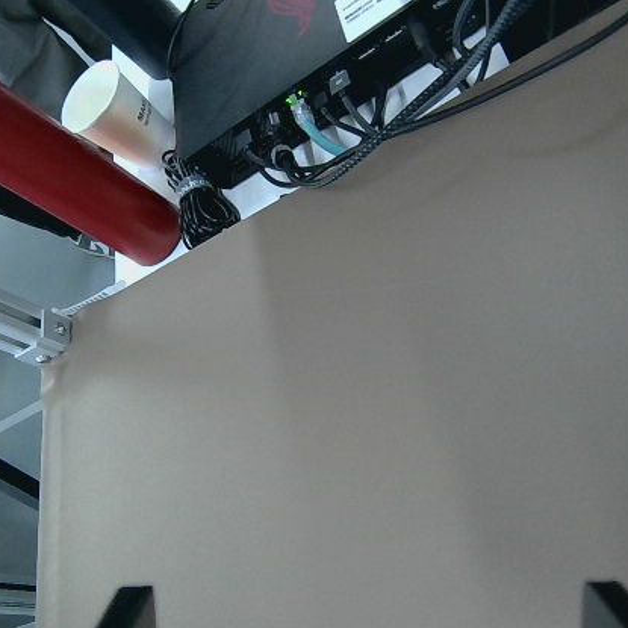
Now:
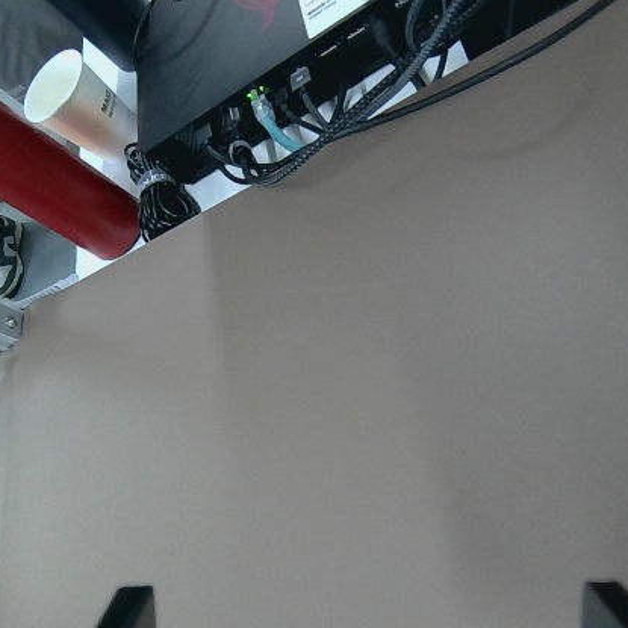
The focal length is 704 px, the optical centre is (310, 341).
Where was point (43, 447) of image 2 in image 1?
[97, 451]
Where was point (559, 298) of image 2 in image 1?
[619, 292]
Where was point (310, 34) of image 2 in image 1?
[349, 37]
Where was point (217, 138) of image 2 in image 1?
[256, 143]
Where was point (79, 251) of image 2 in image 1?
[118, 258]
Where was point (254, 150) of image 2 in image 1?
[294, 154]
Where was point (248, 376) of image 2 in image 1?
[304, 376]
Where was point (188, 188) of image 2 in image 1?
[226, 193]
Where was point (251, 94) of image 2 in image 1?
[290, 99]
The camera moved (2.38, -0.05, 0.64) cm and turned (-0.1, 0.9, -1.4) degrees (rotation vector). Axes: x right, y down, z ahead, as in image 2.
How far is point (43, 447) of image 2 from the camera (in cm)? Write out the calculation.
Same point in image 1: (97, 451)
Lens distortion: small
With the camera's turn undone = (97, 451) rotated by (0.1, -0.9, 1.4) degrees = (82, 445)
Disparity in x = 82 - 43 = 39 px
Pixels from centre = 82 - 310 = -228 px
Depth = (focal length * move right - pixels from centre * move ahead) / disparity = (704 * 2.38 - (-228) * 0.64) / 39 = (1675.52 - (-145.92)) / 39 = 1821.44 / 39 = 46.7 cm
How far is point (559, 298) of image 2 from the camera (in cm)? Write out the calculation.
Same point in image 1: (619, 292)
Lens distortion: small
With the camera's turn undone = (619, 292) rotated by (0.1, -0.9, 1.4) degrees = (607, 298)
Disparity in x = 607 - 559 = 48 px
Pixels from centre = 607 - 310 = 297 px
Depth = (focal length * move right - pixels from centre * move ahead) / disparity = (704 * 2.38 - 297 * 0.64) / 48 = (1675.52 - 190.08) / 48 = 1485.44 / 48 = 30.9 cm
